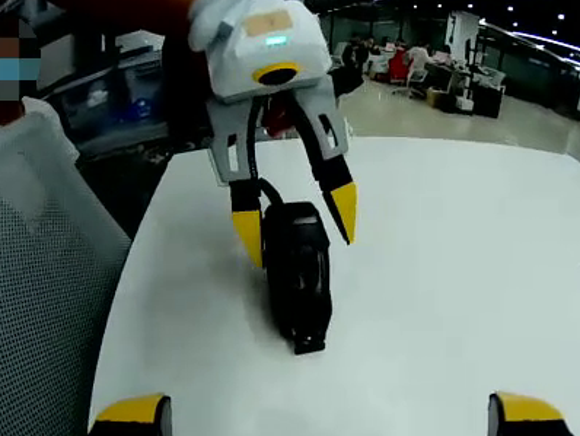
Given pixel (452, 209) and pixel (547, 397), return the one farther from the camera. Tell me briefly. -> Pixel (452, 209) is the more distant one.
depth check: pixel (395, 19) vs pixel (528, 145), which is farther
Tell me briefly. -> Pixel (395, 19), by depth.
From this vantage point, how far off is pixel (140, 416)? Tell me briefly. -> It's about 8.0 cm away.
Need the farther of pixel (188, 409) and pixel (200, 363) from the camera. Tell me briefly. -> The more distant is pixel (200, 363).
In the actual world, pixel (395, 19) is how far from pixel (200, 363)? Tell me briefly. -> Around 654.0 cm, point to point.
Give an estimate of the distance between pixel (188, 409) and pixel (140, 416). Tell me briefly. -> Estimated: 12.0 cm.
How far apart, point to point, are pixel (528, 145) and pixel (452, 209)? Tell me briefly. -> That's roughly 382.7 cm.
